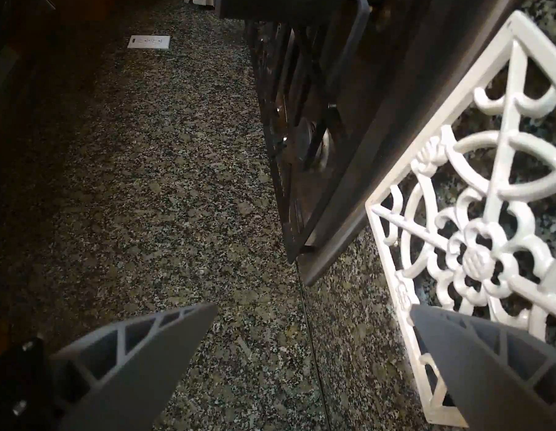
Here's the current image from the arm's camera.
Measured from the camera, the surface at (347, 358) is 335 millimeters away.
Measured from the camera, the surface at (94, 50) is 764 millimeters away.
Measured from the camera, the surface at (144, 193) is 554 millimeters away.
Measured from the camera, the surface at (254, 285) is 493 millimeters away.
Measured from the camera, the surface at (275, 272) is 511 millimeters away.
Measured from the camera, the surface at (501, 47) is 113 millimeters away.
